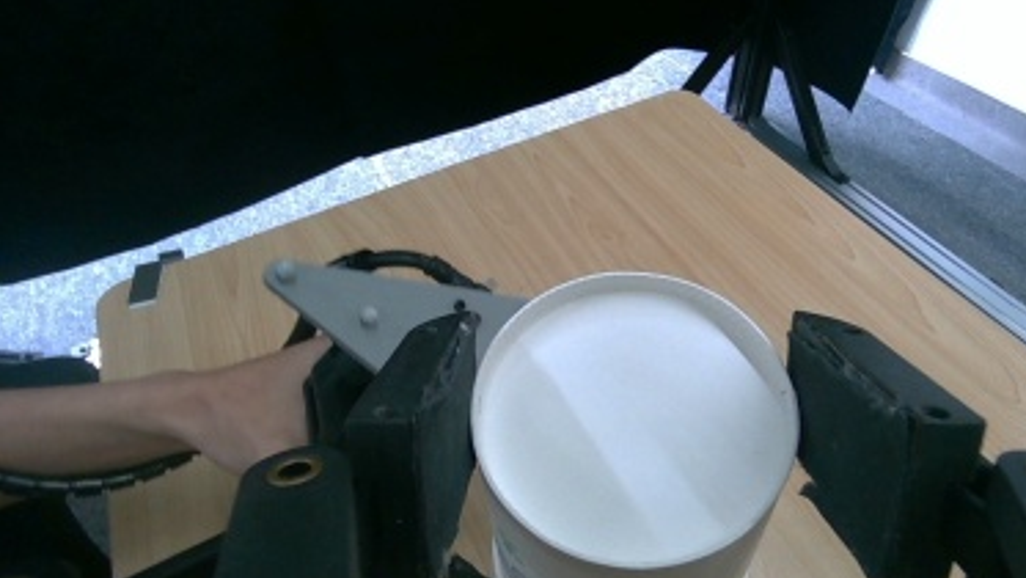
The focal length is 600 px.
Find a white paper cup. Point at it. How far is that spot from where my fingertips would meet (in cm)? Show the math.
Where the fingertips would meet: at (626, 367), depth ≈ 11.2 cm
White paper cup: at (634, 414), depth ≈ 9.2 cm
Forward = object depth − fingertip depth = 9.2 − 11.2 = -2.0 cm
Right of the fingertips ≈ 0.0 cm
Down from the fingertips ≈ 0.6 cm
Total distance = √(forward² + right² + down²) = √((-2.0)² + 0.0² + 0.6²) = 2.1 cm
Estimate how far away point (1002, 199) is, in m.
1.422
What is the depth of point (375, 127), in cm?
132.9
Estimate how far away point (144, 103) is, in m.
1.064
